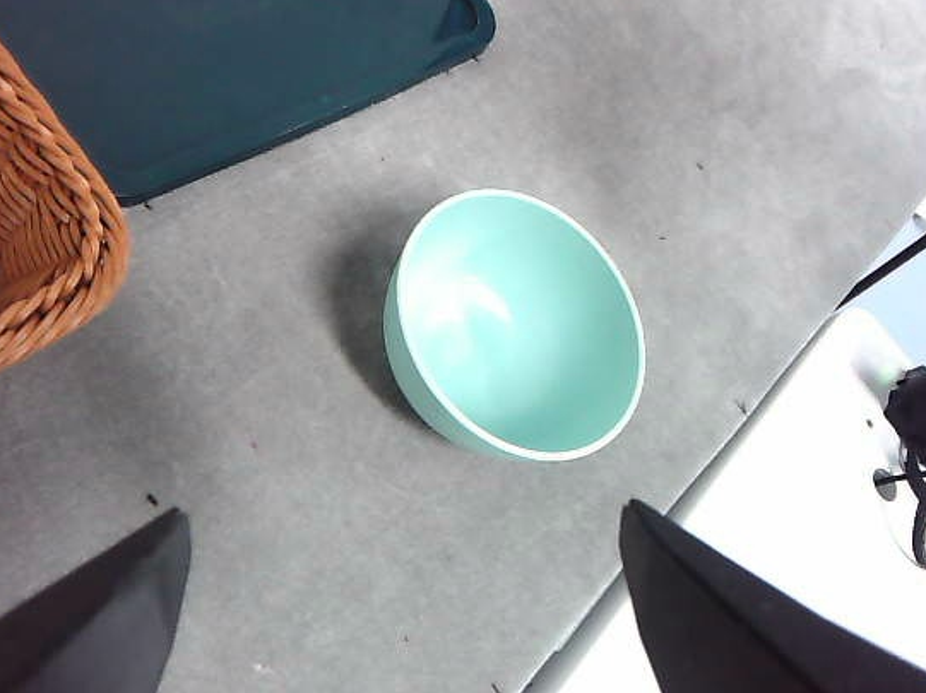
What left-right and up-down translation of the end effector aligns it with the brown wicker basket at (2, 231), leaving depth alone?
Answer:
Left 0.141 meters, up 0.011 meters
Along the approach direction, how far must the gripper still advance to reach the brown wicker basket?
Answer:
0.161 meters
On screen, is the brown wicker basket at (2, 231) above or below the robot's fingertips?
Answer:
Above
